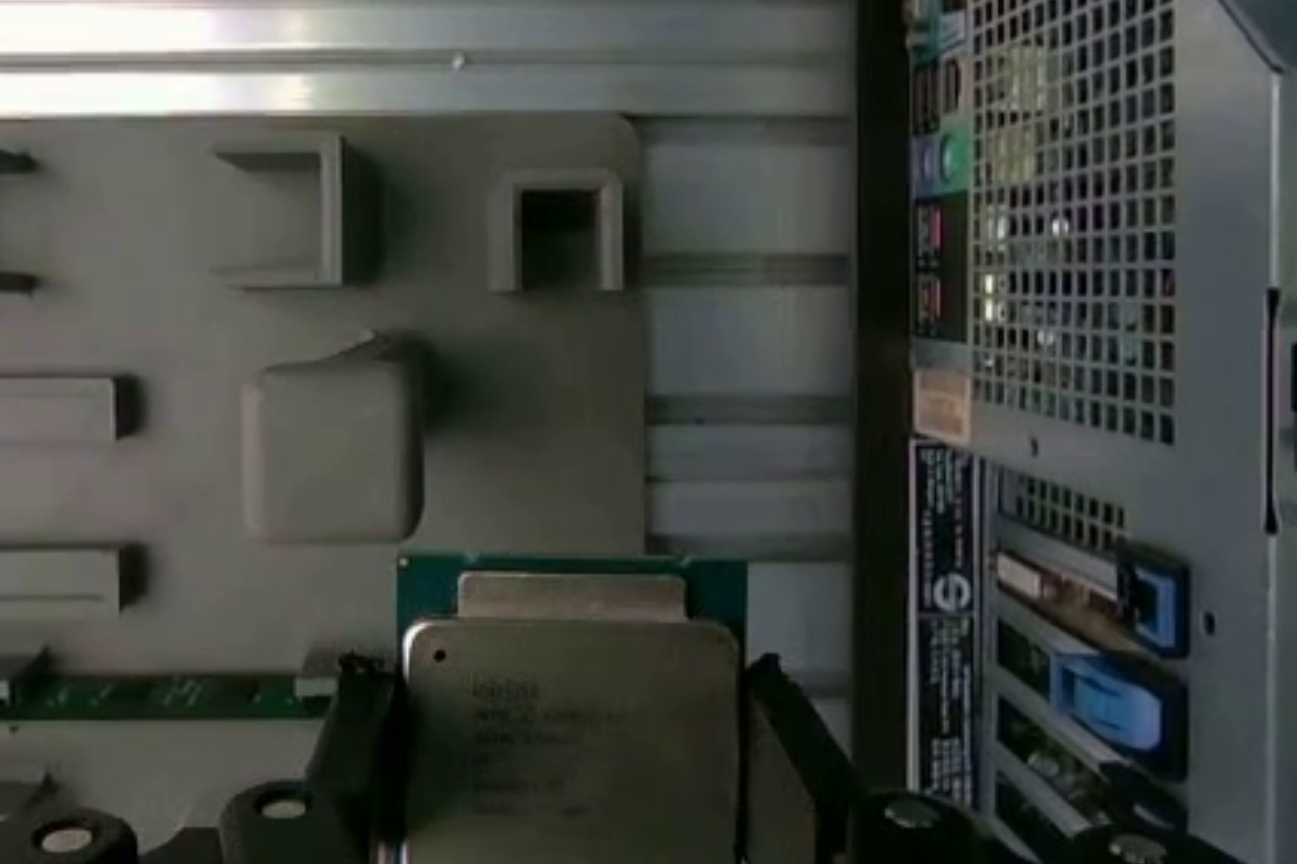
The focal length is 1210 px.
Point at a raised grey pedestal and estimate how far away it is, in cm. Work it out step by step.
Pixel: (337, 441)
Edge pixels: (332, 355), (332, 541)
Size in pixels = 541 - 355 = 186 px
True size ~ 3.0 cm
Depth = focal length * true size / size in pixels = 1210 * 3.0 / 186 = 19.5 cm
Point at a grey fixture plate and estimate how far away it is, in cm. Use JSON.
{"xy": [80, 312], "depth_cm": 33.5}
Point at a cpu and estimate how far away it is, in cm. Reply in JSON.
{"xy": [566, 767], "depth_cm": 15.0}
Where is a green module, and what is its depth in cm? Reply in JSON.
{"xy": [129, 694], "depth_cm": 32.5}
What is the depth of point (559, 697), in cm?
15.0
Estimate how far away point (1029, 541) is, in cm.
29.3
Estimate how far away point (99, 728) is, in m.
0.315
